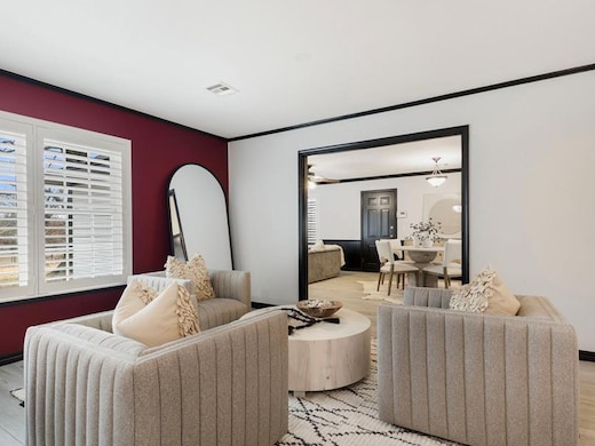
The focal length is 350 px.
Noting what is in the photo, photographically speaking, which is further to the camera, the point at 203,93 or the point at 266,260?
the point at 266,260

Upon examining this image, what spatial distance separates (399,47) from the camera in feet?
8.63

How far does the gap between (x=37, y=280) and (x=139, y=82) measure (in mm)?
2001

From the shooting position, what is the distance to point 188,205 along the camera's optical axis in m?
4.50

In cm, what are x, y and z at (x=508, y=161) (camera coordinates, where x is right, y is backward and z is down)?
(200, -331, -58)

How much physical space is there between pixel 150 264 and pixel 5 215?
4.93 feet

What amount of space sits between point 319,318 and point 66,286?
245cm

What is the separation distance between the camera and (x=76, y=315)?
339 centimetres

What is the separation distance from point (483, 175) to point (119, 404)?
138 inches

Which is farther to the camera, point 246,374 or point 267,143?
point 267,143

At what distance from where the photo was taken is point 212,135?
5022 mm

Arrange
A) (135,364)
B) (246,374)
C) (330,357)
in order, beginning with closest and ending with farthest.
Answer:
(135,364)
(246,374)
(330,357)

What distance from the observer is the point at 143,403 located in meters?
1.10

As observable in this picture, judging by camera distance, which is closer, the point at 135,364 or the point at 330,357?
the point at 135,364

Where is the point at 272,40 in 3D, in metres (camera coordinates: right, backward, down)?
(-0.18, -2.51, -1.30)

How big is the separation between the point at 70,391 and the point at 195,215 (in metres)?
3.43

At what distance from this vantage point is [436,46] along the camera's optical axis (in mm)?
2619

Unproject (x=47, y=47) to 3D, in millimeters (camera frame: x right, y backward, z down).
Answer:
(-1836, -2575, -1288)

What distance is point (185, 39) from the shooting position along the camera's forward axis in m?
2.49

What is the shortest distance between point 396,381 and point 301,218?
9.62 feet

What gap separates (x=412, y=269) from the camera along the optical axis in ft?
19.1

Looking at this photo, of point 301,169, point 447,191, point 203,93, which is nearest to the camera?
point 203,93

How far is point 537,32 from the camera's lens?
2449 mm
